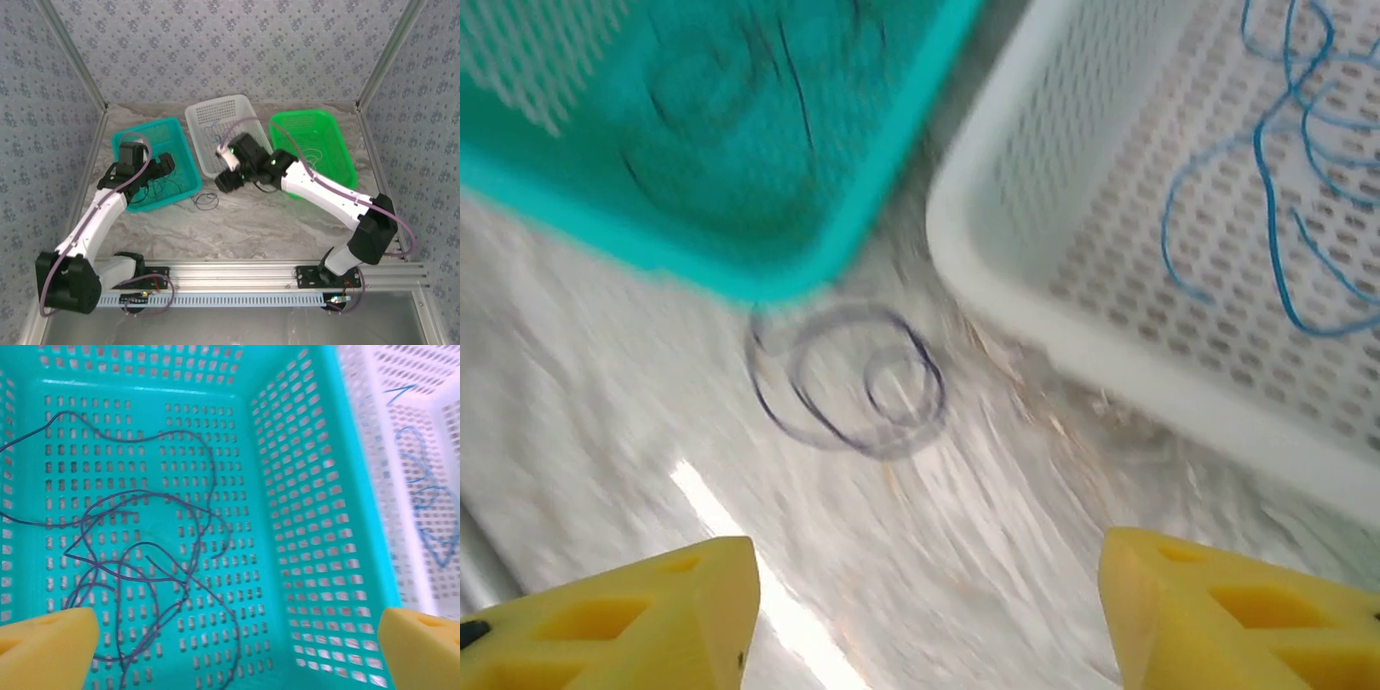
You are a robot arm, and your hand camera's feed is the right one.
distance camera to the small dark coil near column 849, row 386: 29.1 cm.
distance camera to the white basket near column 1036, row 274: 28.0 cm.
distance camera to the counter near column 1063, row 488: 26.9 cm.
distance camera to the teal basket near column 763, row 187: 31.4 cm.
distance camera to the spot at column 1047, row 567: 26.3 cm.
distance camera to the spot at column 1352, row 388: 25.6 cm.
